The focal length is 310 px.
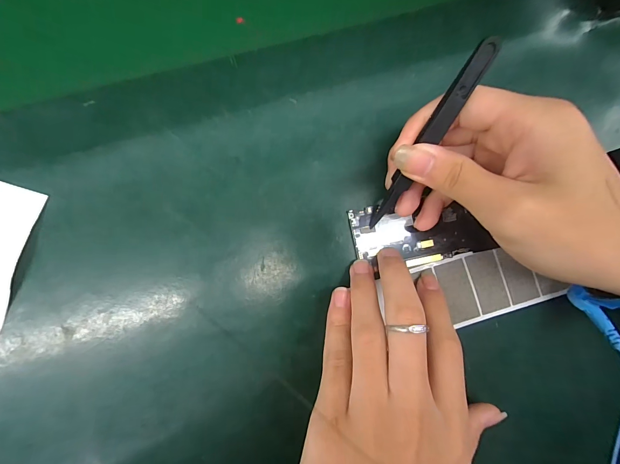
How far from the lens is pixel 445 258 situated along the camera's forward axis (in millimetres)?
208

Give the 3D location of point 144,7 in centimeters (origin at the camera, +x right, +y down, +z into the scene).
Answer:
(-13.5, -18.4, 25.3)

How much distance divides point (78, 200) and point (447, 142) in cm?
23.6

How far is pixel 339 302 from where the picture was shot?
0.610ft

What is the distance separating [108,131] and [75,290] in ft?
0.346

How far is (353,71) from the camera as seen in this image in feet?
0.697

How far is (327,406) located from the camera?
0.505 feet

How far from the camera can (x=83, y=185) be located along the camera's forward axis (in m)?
0.202

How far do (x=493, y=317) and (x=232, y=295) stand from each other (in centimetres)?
17.3

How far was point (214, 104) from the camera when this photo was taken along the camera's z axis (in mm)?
207

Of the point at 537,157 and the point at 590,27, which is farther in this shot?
the point at 590,27

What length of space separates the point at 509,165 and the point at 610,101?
142 mm

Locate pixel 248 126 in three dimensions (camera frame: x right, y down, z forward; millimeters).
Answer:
(-41, -71, 208)

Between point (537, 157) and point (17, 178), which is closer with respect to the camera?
point (537, 157)

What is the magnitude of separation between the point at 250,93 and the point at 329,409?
196 millimetres

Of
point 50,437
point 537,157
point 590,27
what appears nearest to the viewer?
point 537,157

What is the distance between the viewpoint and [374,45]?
0.705 feet

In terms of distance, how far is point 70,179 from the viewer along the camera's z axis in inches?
7.95

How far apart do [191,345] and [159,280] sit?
0.047 m

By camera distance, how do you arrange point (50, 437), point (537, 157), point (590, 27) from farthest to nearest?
1. point (590, 27)
2. point (50, 437)
3. point (537, 157)

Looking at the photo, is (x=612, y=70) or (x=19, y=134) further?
(x=612, y=70)

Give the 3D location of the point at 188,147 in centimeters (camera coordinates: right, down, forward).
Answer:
(-8.0, -5.6, 20.6)

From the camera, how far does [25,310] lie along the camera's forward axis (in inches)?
7.72
